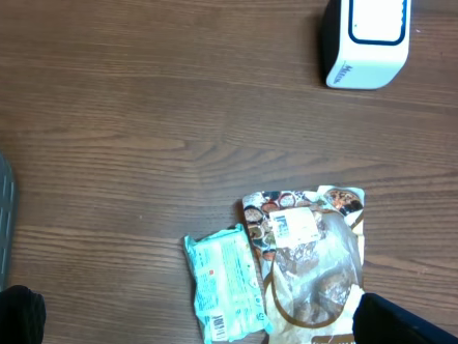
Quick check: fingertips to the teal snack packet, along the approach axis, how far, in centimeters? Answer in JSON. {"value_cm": 19.6}
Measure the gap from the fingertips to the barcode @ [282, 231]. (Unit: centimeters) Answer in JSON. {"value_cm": 29.3}
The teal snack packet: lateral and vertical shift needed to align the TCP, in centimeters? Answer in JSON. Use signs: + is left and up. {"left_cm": -3.7, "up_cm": -20.3}
